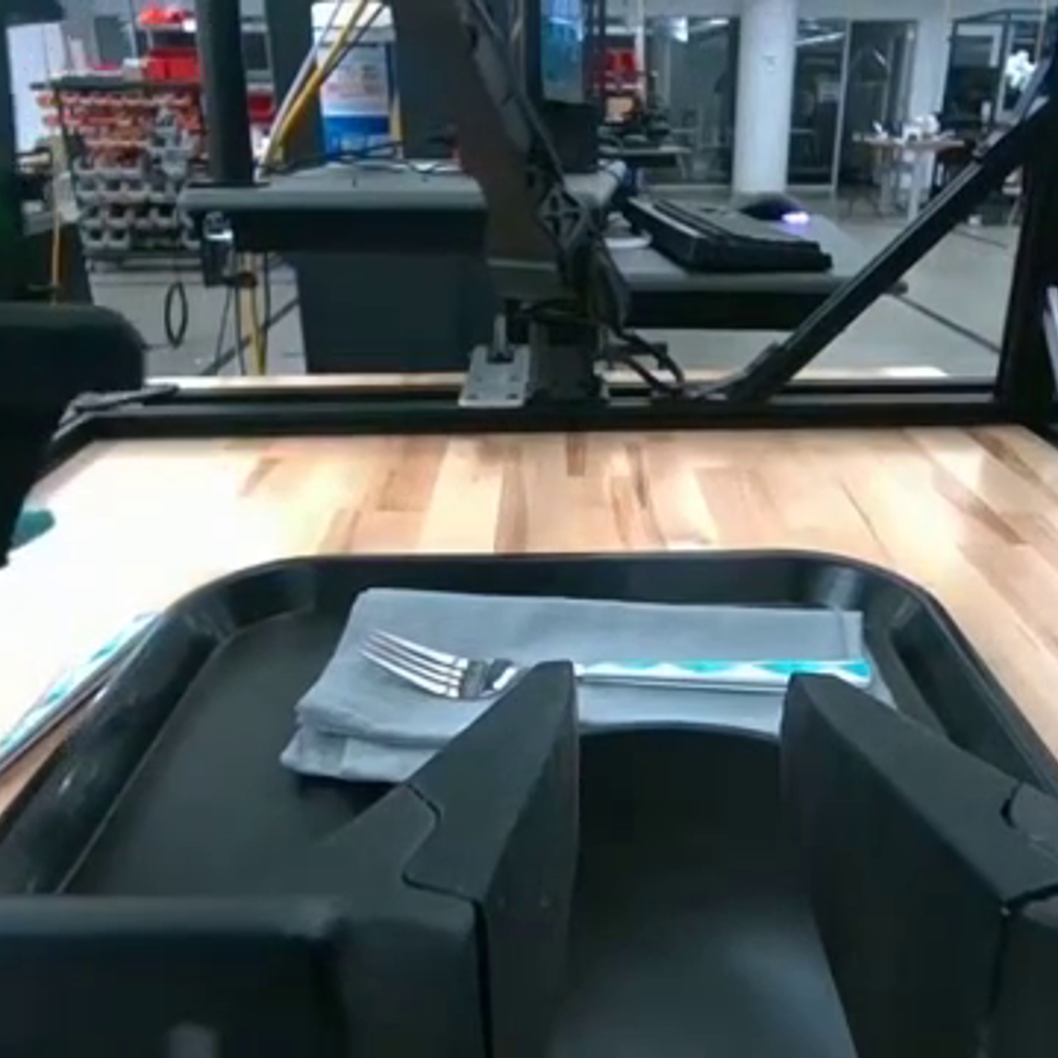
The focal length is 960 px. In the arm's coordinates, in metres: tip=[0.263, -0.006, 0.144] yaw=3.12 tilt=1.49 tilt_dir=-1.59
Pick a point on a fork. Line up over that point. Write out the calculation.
Fork: pixel (418, 665)
Going straight down, the gripper lands: below the picture
Gap right in the picture ~ -0.088 m
Gap up in the picture ~ 0.254 m
Picture right, in the arm's axes = (cos(yaw), sin(yaw)) = (cos(3.12), sin(3.12)) = (-1.000, 0.022)
Picture up, in the arm's axes = (-sin(yaw), cos(yaw)) = (-0.022, -1.000)
Move = gap right * picture right + gap up * picture up = -0.088 * (-1.000, 0.022) + 0.254 * (-0.022, -1.000) = (0.082, -0.256) m
New position = tip + move = (0.263, -0.006) + (0.082, -0.256) = (0.345, -0.262) m
Distance to move = sqrt(0.082**2 + (-0.256)**2) = 0.269 m
Lined up already (within 0.02 m)? 0.269 >= 0.02, so no
